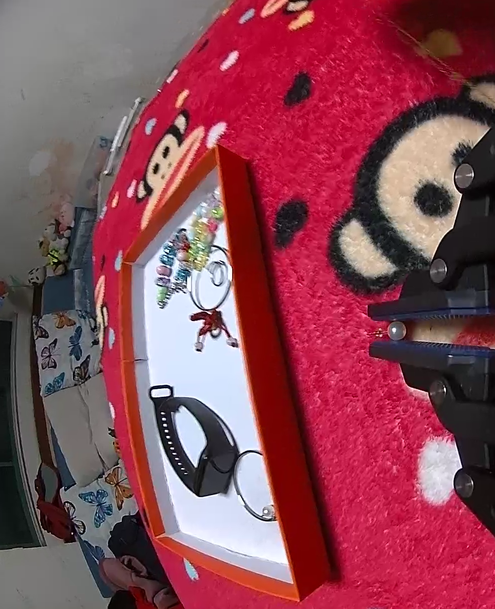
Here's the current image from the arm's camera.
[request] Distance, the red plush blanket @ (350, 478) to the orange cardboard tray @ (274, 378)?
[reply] ~0.066 metres
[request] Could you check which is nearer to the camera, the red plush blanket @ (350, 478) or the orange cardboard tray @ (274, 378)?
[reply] the red plush blanket
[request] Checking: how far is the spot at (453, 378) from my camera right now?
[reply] ~0.067 metres
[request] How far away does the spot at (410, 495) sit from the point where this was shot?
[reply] ~0.103 metres
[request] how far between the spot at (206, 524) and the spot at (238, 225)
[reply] ~0.236 metres
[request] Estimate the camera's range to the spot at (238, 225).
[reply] ~0.185 metres
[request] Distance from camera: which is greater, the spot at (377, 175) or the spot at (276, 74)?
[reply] the spot at (276, 74)
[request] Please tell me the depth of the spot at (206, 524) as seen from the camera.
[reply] ~0.211 metres
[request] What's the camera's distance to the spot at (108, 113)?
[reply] ~1.539 metres
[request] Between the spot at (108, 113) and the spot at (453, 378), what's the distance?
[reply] ~2.157 metres
